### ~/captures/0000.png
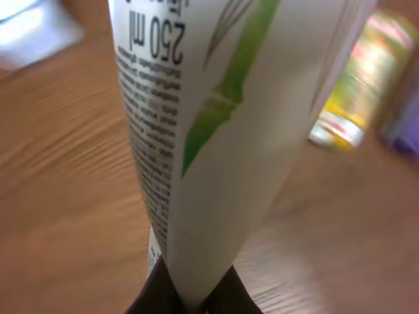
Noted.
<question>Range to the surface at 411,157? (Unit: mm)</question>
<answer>327</answer>
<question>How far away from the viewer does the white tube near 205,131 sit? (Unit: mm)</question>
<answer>53</answer>
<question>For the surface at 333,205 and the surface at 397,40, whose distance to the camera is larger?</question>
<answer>surface at 333,205</answer>
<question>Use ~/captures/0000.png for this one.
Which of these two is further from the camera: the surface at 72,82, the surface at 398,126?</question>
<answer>surface at 72,82</answer>
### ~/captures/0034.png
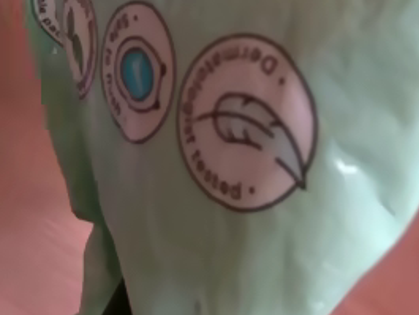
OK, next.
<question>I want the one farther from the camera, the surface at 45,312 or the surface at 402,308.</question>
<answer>surface at 402,308</answer>
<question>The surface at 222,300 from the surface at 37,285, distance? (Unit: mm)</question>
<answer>403</answer>
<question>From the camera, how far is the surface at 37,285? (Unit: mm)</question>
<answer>434</answer>
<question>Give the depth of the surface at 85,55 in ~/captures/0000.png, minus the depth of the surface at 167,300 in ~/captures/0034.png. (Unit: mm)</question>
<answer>295</answer>
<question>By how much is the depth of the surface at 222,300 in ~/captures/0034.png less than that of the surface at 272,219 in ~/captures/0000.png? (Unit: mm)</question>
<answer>285</answer>
